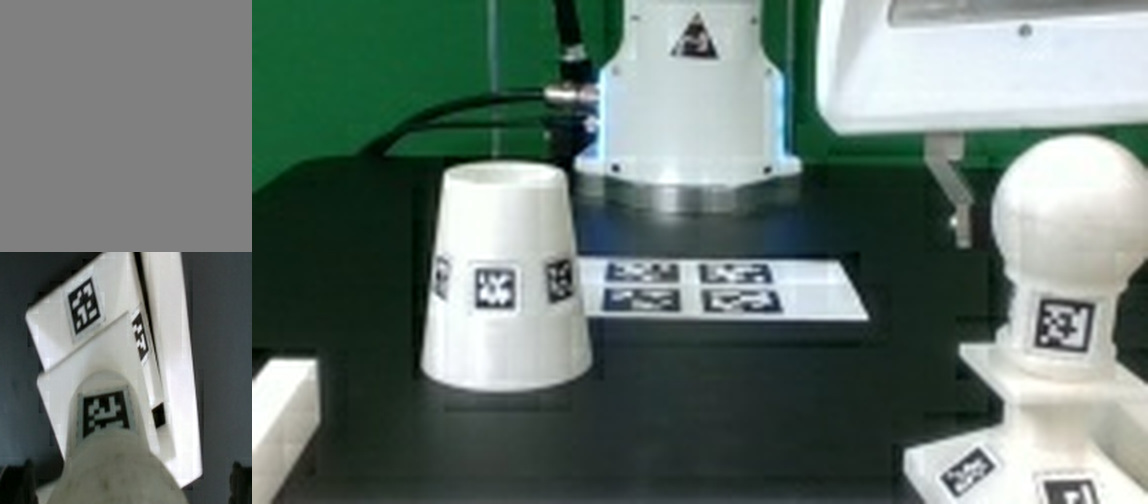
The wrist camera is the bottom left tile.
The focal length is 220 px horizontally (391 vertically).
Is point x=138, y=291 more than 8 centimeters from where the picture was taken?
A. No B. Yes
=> B.
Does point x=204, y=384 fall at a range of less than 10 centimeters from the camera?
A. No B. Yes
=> A.
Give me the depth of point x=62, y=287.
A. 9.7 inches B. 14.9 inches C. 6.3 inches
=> C.
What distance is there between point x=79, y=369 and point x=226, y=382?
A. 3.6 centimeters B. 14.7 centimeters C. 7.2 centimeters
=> B.
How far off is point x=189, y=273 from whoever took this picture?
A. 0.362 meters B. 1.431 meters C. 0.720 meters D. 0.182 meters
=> D.
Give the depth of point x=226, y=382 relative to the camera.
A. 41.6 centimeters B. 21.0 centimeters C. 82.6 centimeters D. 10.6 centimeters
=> B.
